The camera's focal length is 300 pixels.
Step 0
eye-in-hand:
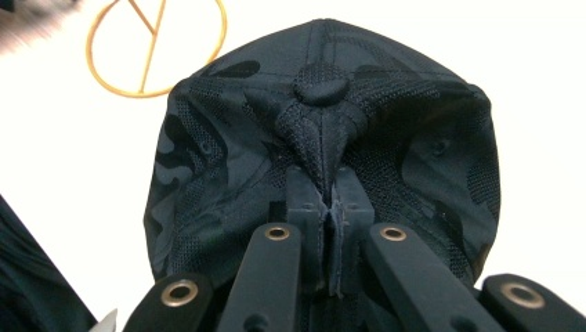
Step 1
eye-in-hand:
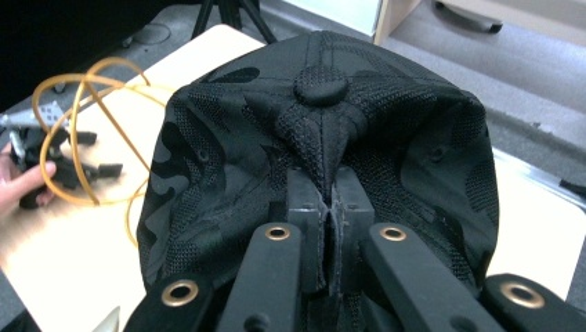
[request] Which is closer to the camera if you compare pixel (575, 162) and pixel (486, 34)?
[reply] Pixel (575, 162).
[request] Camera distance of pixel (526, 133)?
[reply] Roughly 1.273 meters.
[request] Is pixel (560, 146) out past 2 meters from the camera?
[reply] Nope.
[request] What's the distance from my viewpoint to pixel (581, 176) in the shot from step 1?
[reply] Roughly 1.158 meters.
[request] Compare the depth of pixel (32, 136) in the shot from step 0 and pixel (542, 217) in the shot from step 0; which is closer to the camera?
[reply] Pixel (542, 217) in the shot from step 0.
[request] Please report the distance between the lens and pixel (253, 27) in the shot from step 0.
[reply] Roughly 0.321 meters.
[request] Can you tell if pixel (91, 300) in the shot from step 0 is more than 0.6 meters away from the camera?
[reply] Nope.
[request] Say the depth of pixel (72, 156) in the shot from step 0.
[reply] Roughly 0.300 meters.
